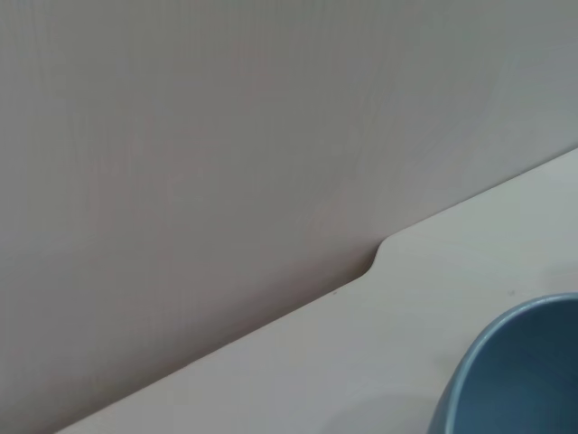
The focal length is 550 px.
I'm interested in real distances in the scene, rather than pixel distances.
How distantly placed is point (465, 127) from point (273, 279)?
20.4 cm

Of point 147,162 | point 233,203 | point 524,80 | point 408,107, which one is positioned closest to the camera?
point 147,162

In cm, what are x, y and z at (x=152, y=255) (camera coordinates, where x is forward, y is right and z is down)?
(30.8, -7.3, 2.0)

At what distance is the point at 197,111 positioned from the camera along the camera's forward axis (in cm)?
27.5

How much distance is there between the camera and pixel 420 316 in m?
0.397

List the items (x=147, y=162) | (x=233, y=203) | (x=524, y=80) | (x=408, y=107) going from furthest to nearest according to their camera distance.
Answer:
(x=524, y=80) → (x=408, y=107) → (x=233, y=203) → (x=147, y=162)

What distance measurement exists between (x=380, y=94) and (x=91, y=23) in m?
0.196

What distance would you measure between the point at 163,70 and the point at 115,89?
0.078 ft

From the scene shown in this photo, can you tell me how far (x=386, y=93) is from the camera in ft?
1.191

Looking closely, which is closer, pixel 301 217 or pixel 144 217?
pixel 144 217

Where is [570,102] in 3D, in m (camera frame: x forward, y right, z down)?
(0.563, 0.291, -0.118)

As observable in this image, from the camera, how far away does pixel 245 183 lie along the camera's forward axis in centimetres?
32.4

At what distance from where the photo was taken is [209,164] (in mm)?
299

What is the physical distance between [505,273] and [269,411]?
0.232 meters

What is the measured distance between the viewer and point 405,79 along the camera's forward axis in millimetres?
367

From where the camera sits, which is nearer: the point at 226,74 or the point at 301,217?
the point at 226,74

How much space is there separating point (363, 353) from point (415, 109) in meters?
0.175

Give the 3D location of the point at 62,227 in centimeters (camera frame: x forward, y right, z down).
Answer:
(26.3, -10.4, 0.4)

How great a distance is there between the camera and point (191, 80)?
0.866 feet

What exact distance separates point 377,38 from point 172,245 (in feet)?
0.563

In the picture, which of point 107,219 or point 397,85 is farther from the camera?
point 397,85

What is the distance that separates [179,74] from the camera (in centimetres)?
25.8

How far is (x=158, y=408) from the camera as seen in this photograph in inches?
12.63
